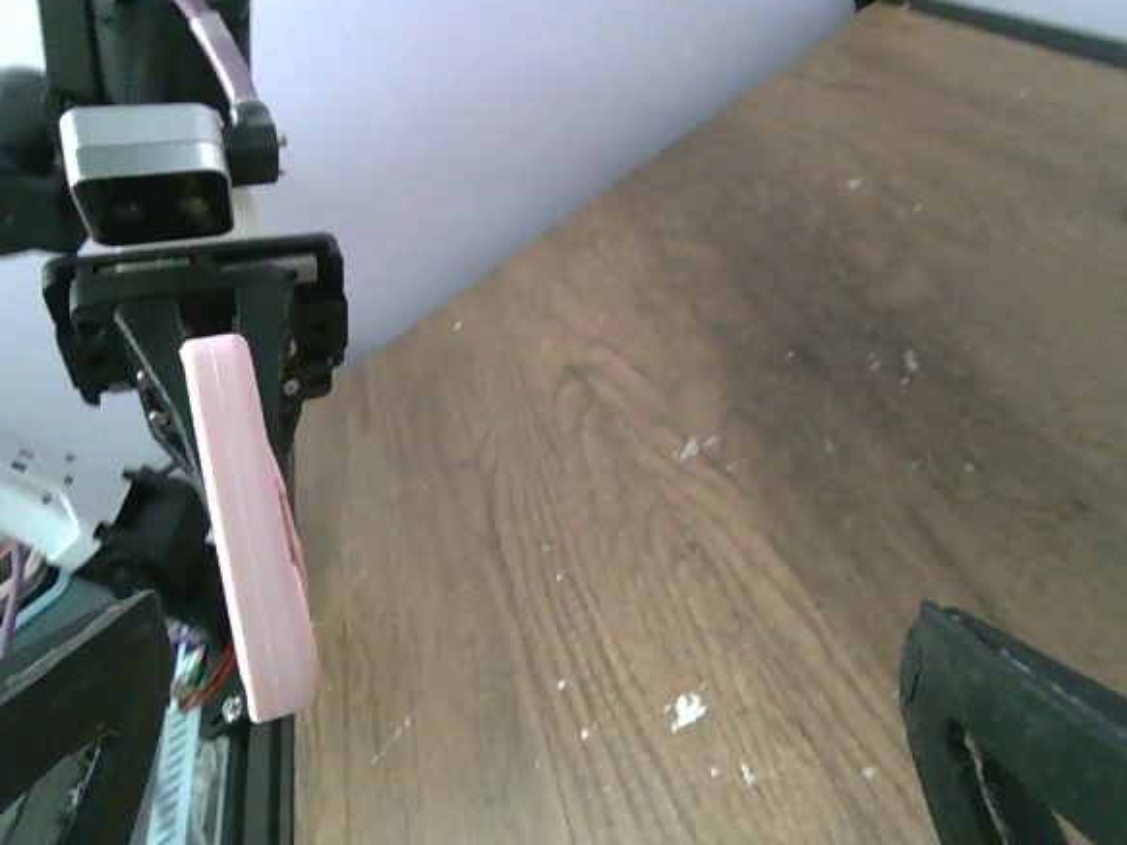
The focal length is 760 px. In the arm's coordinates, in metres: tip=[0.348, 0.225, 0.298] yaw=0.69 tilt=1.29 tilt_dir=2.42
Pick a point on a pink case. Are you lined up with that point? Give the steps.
Pink case: pixel (246, 495)
Where the gripper would land if lowered vertically: below the picture
Offset right in the picture ~ -0.064 m
Offset up in the picture ~ 0.044 m
Picture right, in the arm's axes = (cos(yaw), sin(yaw)) = (cos(0.69), sin(0.69)) = (0.771, 0.637)
Picture up, in the arm's axes = (-sin(yaw), cos(yaw)) = (-0.637, 0.771)
Move = offset right * picture right + offset up * picture up = -0.064 * (0.771, 0.637) + 0.044 * (-0.637, 0.771) = (-0.077, -0.007) m
New position = tip + move = (0.348, 0.225) + (-0.077, -0.007) = (0.271, 0.218) m
Distance to move = sqrt((-0.077)**2 + (-0.007)**2) = 0.077 m
Lined up (within 0.02 m)? 0.077 >= 0.02, so no
